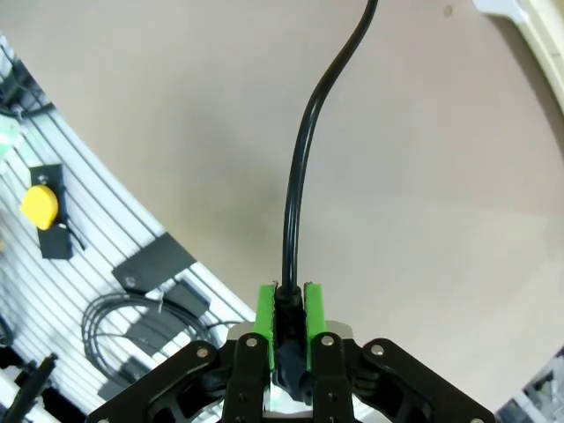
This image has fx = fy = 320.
### What distance separates the spot at pixel column 396, row 247 from the camera?
a. 141 centimeters b. 30 centimeters c. 305 centimeters d. 65 centimeters
b. 30 centimeters

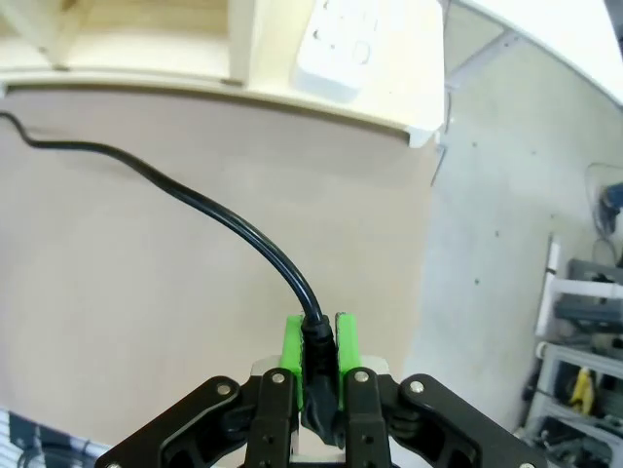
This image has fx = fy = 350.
### What distance separates the spot at pixel column 69, row 134 from the camera?
a. 66 centimeters b. 32 centimeters
b. 32 centimeters

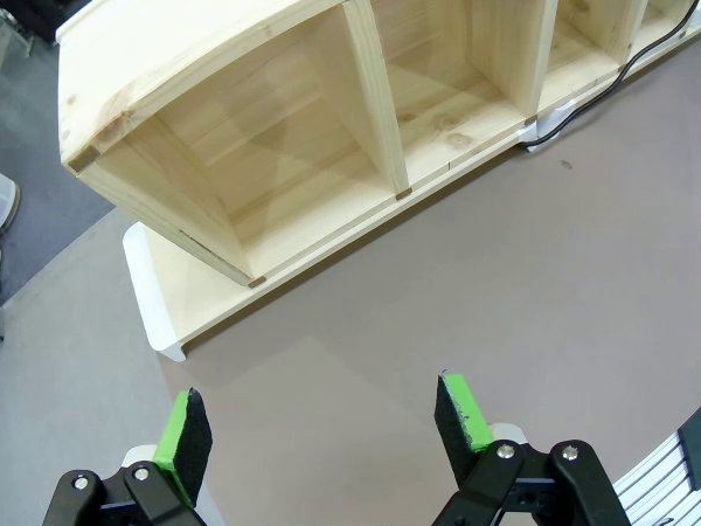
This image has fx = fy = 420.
### What distance separates the spot at pixel column 663, row 322 from the camera?
a. 41 centimeters b. 64 centimeters c. 26 centimeters
a. 41 centimeters

